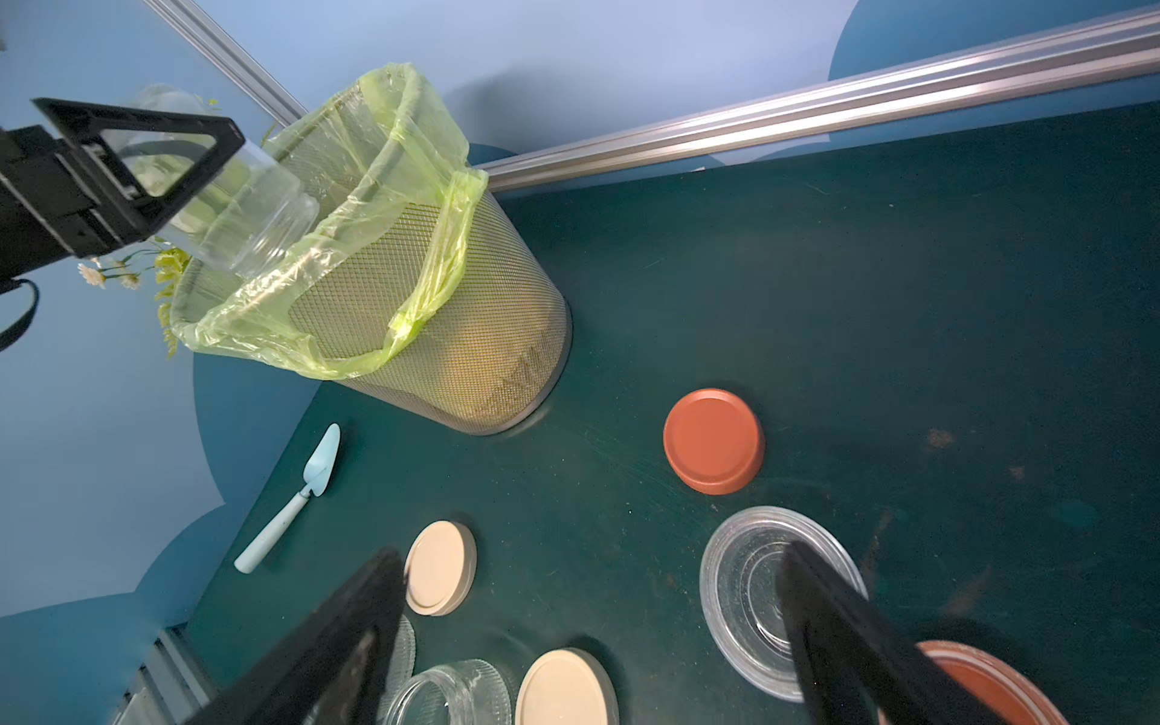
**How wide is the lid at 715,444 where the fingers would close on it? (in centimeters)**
about 8.0 centimeters

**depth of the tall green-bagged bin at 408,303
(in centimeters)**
about 30.3 centimeters

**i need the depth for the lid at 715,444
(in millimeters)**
about 348 millimeters

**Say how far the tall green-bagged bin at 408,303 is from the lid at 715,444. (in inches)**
about 10.6 inches

